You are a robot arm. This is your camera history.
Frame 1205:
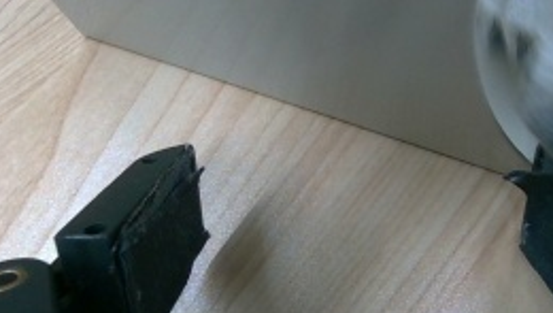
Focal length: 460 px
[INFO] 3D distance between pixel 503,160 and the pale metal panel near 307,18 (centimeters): 5.3
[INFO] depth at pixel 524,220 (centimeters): 9.2
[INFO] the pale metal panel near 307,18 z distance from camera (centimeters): 8.2
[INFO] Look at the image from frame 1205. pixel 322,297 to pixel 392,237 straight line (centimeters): 2.1
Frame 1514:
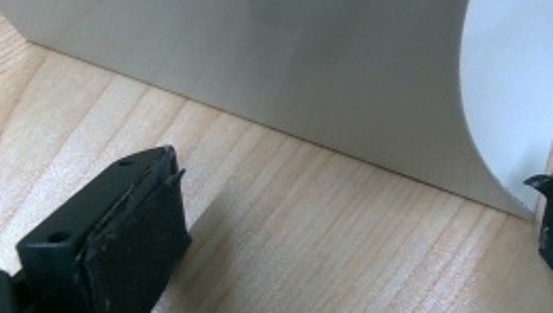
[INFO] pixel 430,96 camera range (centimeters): 7.1
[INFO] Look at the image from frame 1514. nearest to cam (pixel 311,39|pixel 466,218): pixel 311,39
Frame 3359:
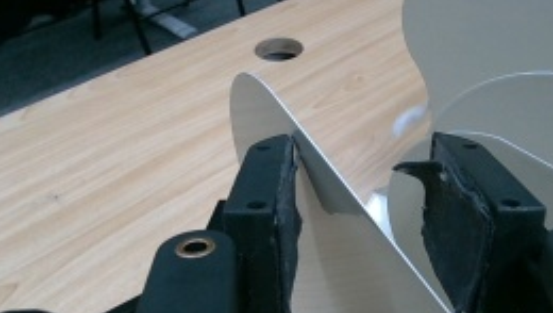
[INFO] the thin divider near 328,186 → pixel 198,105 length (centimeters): 31.2
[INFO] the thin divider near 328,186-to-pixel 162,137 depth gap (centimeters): 26.8
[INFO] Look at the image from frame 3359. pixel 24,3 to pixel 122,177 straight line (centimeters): 186.0
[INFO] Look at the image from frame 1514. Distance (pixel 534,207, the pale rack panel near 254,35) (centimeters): 7.0
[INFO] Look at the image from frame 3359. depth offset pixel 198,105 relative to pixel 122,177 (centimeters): 6.2
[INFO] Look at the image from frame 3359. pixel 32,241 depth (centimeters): 30.6
